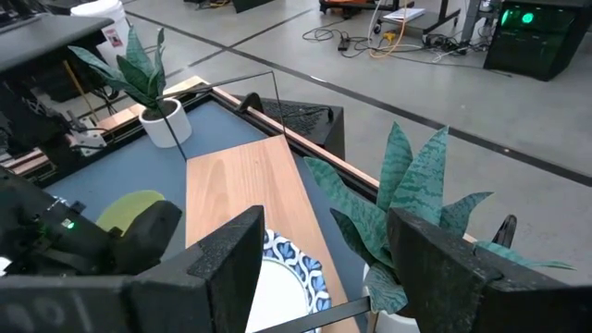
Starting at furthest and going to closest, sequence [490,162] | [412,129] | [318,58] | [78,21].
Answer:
[318,58], [412,129], [490,162], [78,21]

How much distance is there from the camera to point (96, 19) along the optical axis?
48.18 inches

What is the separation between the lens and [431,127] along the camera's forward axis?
197.5cm

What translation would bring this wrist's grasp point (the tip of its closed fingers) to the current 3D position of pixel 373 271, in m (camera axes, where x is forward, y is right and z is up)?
(0.177, 0.060, -0.078)

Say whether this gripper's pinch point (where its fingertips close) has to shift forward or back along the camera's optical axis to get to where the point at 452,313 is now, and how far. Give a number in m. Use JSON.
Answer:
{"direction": "back", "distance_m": 0.041}

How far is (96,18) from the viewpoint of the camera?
1.237 m

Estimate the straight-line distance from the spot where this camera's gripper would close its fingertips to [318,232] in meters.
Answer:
0.347

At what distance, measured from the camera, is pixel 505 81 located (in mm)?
2256

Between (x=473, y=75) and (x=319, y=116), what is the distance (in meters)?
1.776

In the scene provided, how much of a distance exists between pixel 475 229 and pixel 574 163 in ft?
2.439

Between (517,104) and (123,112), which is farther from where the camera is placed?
(517,104)

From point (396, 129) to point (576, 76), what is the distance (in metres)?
2.725

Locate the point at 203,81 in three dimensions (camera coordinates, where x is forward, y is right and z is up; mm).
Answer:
(1033, -326, 303)

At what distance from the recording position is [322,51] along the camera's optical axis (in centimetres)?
313.3

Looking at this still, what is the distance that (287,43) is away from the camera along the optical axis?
11.329 feet

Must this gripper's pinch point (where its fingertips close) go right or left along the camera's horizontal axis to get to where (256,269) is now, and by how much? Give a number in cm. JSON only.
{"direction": "left", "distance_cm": 2.4}

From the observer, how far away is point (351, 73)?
268.8 cm

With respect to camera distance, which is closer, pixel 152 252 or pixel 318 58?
pixel 152 252

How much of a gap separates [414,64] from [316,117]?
1804 mm

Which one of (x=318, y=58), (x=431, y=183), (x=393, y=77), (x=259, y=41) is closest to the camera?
(x=431, y=183)

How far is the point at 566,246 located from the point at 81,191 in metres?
1.734

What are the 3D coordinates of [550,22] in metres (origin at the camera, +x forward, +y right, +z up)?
(2.022, 1.707, 0.999)

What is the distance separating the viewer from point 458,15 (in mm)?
2967

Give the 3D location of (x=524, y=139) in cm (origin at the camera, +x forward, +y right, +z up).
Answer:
(176.8, 133.5, 18.3)

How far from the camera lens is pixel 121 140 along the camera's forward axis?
79.4 cm

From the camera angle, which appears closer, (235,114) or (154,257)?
(154,257)
